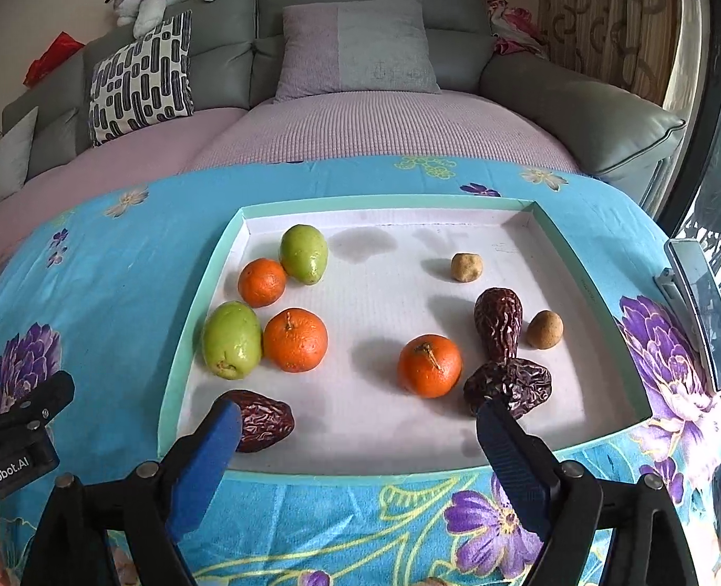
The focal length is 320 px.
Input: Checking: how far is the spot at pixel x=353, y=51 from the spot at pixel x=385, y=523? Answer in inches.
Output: 34 in
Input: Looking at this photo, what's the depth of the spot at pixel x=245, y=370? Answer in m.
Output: 0.18 m
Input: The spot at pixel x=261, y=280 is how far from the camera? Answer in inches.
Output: 8 in
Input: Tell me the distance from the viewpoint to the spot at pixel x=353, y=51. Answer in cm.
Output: 63 cm
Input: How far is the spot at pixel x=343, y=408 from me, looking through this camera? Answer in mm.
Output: 178 mm
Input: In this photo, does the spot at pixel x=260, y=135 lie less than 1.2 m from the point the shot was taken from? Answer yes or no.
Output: yes
